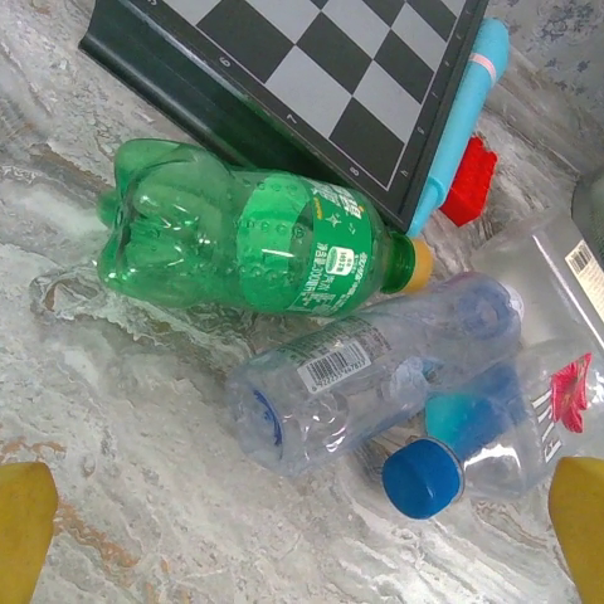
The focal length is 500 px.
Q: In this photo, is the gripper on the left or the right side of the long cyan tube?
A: left
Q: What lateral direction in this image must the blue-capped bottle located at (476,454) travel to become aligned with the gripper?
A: left
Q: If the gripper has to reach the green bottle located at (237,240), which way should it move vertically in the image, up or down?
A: up
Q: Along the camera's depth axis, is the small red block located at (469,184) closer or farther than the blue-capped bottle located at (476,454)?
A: farther
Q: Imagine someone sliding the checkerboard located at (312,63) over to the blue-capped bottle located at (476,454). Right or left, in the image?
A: right
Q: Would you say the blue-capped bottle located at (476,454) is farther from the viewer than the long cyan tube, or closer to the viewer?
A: closer
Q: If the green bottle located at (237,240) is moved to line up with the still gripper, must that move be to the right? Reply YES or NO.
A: YES.
